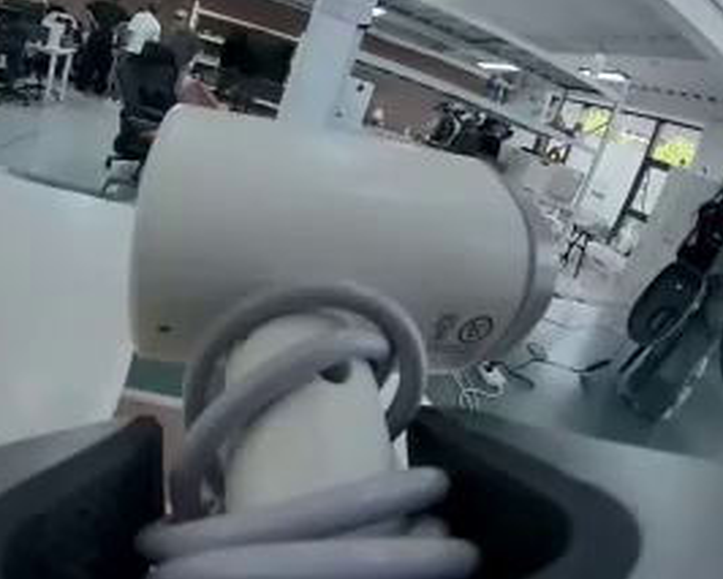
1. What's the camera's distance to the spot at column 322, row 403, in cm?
9.4 cm
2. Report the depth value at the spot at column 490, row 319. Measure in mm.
125 mm
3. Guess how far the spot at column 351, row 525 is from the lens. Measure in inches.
3.1 in
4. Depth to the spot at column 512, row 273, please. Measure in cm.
12.2 cm
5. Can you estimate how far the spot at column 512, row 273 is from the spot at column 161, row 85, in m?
3.434 m
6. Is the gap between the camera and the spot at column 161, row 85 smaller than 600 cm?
yes
